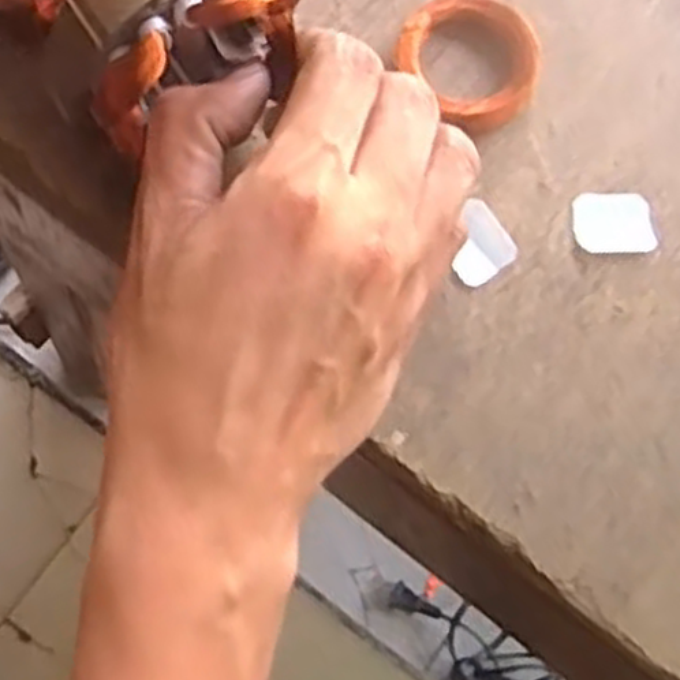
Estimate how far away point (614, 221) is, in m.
0.323
